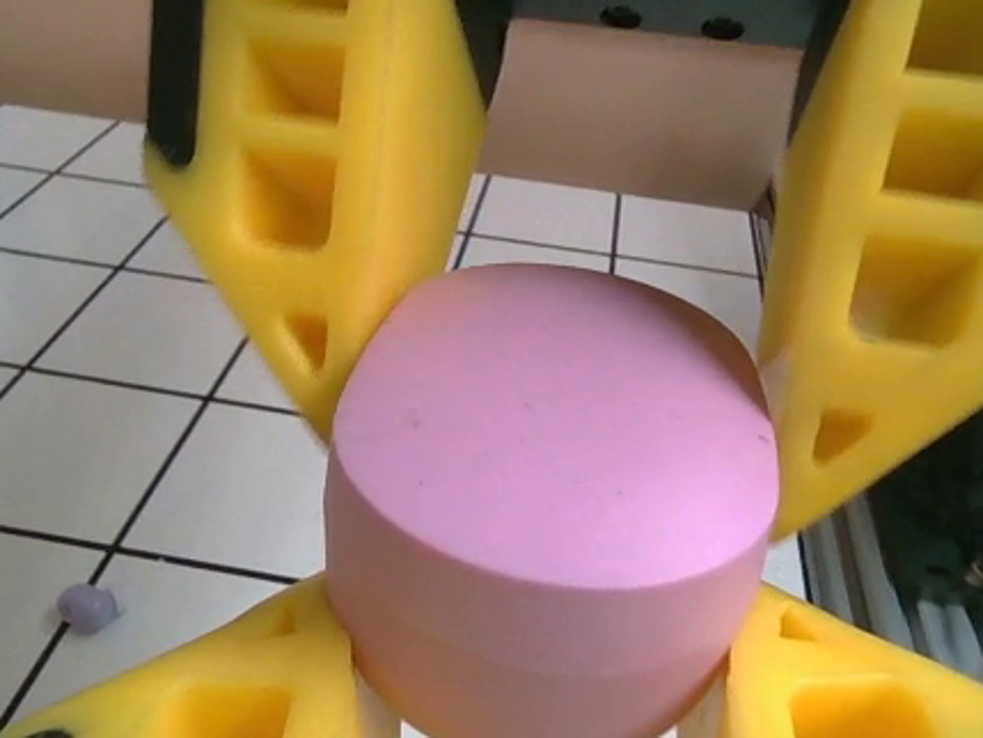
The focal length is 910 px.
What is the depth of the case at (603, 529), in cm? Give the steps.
True size: about 3.6 cm
Opposite edges: (328, 469), (762, 564)
Apparent size = sqrt((762 - 328)^2 + (564 - 469)^2) = 444 px
Distance from the camera = focal length * true size / apparent size = 910 * 3.6 / 444 = 7.4 cm
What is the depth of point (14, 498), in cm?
40.1
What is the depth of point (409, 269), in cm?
10.3
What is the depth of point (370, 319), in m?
0.094
